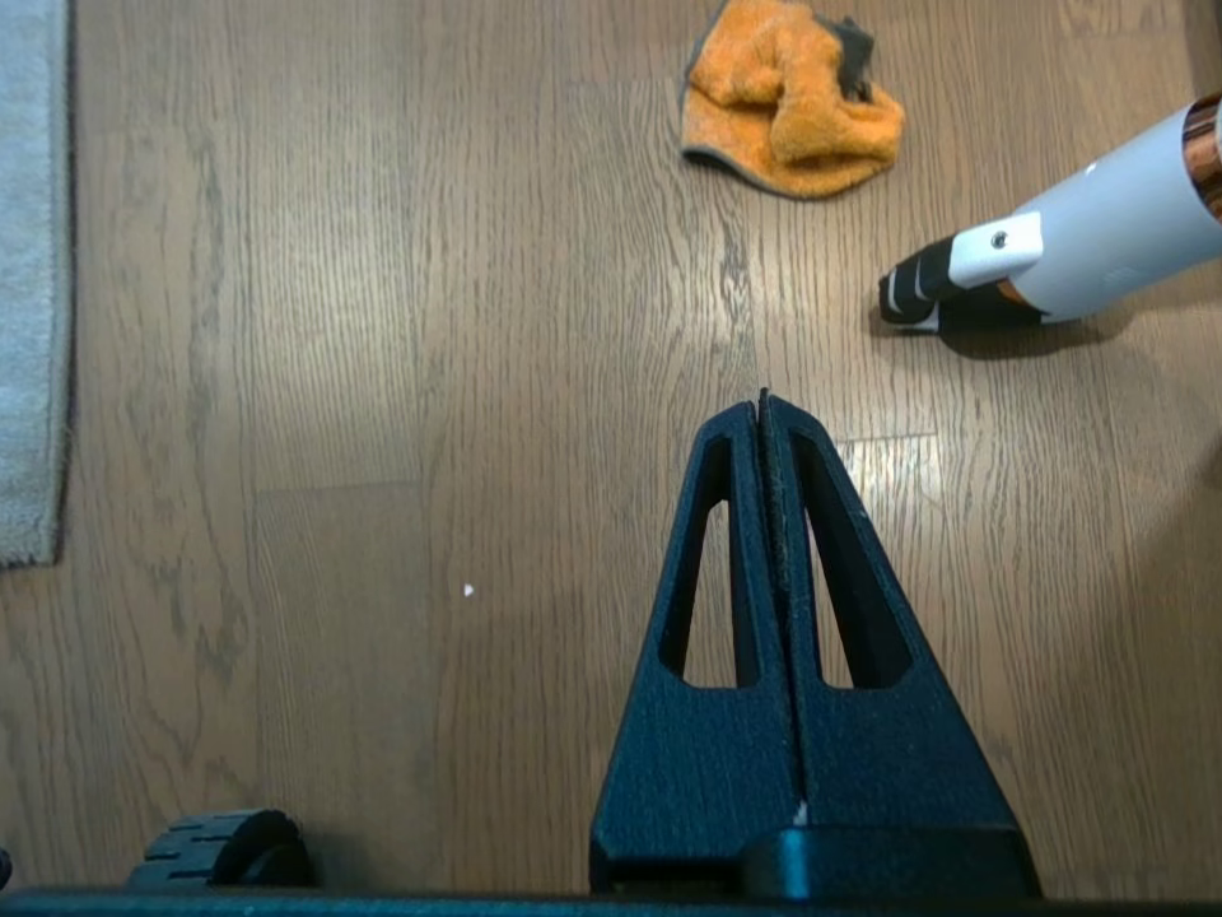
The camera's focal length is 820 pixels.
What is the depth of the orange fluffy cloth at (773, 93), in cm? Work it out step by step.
Physical size ~ 16.6 cm
Edges: (690, 68), (900, 133)
Apparent size = sqrt((900 - 690)**2 + (133 - 68)**2) = 220 px
Distance from the camera = focal length * physical size / apparent size = 820 * 16.6 / 220 = 61.9 cm
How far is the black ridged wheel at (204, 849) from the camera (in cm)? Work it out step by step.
Physical size ~ 9.9 cm
Edges: (147, 851), (305, 848)
Apparent size = sqrt((305 - 147)**2 + (851 - 848)**2) = 158 px
Distance from the camera = focal length * physical size / apparent size = 820 * 9.9 / 158 = 51.4 cm
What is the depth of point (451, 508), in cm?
59.9
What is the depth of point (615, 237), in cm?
61.6
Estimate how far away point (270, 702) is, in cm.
59.0
